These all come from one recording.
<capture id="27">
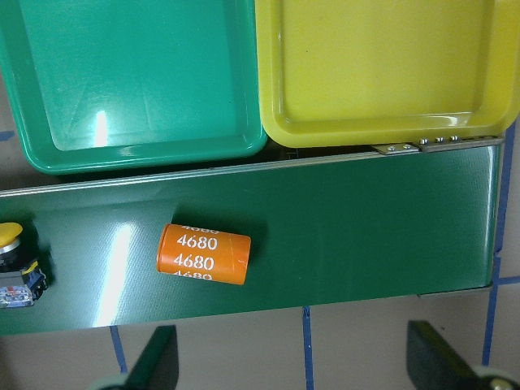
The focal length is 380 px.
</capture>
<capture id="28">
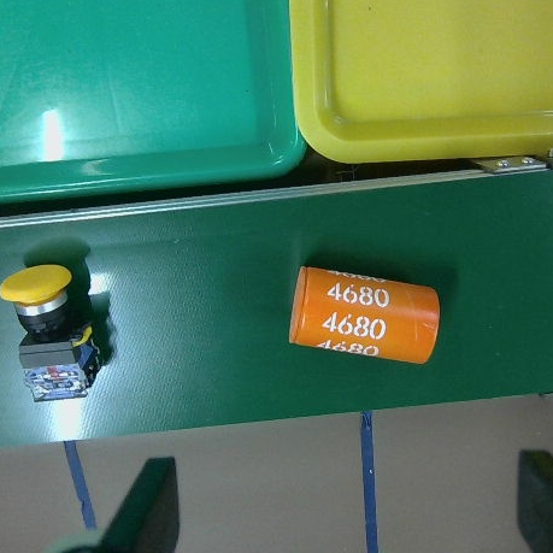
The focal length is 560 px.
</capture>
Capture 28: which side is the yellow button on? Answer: Left
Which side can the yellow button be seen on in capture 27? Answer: Left
